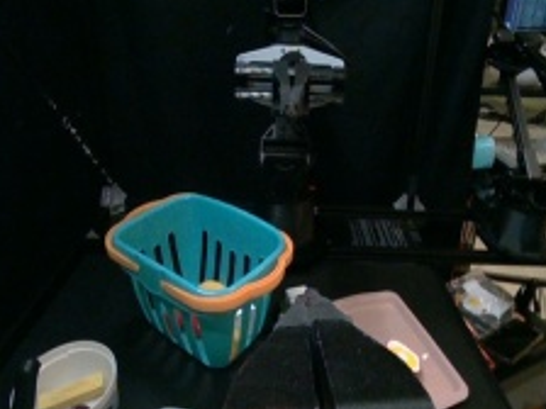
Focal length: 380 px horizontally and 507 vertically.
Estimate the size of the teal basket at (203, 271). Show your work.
Actual size ~ 25.0 cm
Edge pixels: (119, 223), (267, 312)
Size in pixels = sqrt((267 - 119)**2 + (312 - 223)**2) = 173 px
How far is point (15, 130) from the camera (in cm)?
60.5
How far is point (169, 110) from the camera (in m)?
0.836
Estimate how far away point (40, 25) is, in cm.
65.5
